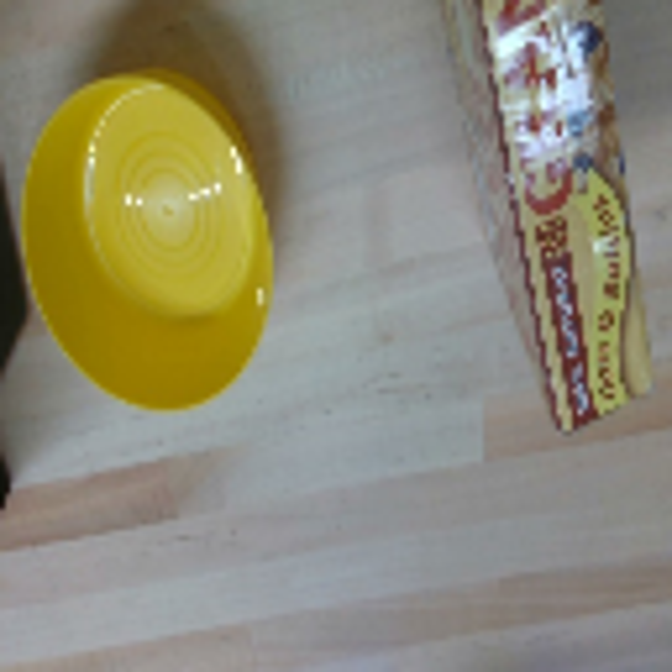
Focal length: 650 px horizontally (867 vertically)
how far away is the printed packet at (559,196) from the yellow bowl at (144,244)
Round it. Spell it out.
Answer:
nine inches
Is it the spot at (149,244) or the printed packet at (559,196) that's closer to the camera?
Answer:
the printed packet at (559,196)
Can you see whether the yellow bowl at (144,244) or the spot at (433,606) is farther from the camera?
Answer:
the spot at (433,606)
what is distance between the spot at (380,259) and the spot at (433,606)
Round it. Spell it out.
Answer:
eight inches
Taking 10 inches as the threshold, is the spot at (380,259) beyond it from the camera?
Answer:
yes
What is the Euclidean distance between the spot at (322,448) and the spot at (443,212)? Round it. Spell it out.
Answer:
five inches
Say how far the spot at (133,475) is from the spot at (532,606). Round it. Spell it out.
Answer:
eleven inches
